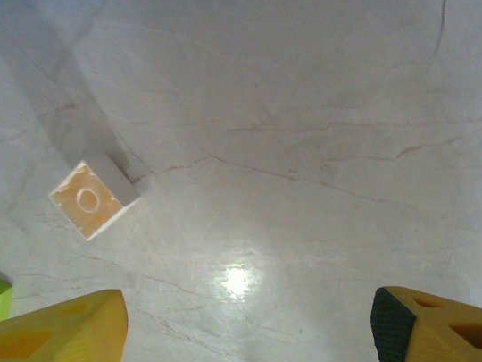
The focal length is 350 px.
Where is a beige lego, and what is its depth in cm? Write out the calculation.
Pixel: (96, 194)
Opposite edges: (67, 217), (120, 172)
Size in pixels = √((120 - 67)² + (217 - 172)²) = 70 px
Actual size ≈ 3.6 cm
Distance = focal length · actual size / size in pixels = 350 · 3.6 / 70 = 18.0 cm
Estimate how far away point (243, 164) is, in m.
0.179
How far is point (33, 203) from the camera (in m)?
0.213
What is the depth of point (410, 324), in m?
0.074
